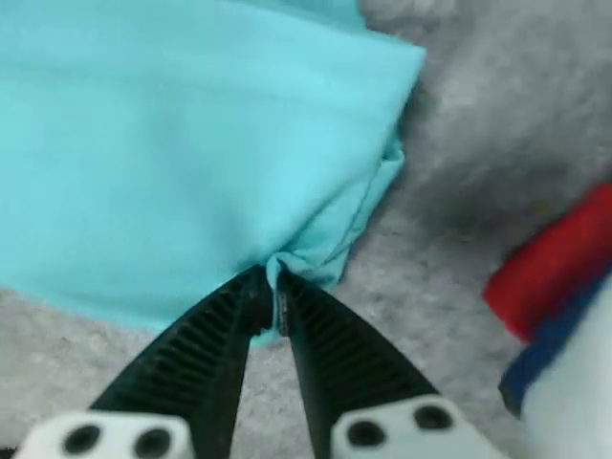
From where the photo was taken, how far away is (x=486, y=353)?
5.94 inches

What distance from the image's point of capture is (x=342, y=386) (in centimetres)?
8.8

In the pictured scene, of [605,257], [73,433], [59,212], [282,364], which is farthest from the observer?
[282,364]

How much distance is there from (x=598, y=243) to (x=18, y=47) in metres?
0.148

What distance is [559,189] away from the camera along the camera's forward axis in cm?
11.4

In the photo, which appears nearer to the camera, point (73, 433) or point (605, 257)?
point (73, 433)

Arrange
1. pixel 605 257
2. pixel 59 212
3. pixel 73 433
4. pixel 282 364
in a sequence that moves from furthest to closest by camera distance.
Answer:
pixel 282 364 → pixel 59 212 → pixel 605 257 → pixel 73 433

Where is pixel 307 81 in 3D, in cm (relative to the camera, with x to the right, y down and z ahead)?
(0.2, -3.3, 10.0)

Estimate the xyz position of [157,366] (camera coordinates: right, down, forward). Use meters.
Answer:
(-0.030, 0.030, 0.092)

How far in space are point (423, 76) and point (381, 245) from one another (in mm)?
50

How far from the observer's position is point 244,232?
12.4cm

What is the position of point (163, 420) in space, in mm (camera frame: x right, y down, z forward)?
(-24, 34, 76)

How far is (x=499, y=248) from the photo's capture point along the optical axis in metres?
0.126

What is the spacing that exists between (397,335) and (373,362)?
0.062m

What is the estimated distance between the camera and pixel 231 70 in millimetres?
102

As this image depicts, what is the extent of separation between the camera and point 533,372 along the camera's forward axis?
0.094 meters

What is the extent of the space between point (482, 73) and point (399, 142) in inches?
0.94

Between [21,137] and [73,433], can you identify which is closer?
[73,433]

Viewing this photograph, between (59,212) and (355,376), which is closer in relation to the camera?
(355,376)

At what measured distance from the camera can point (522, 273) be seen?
0.116 metres

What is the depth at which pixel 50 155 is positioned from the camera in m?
0.120

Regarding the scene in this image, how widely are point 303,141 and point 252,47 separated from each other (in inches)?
0.95
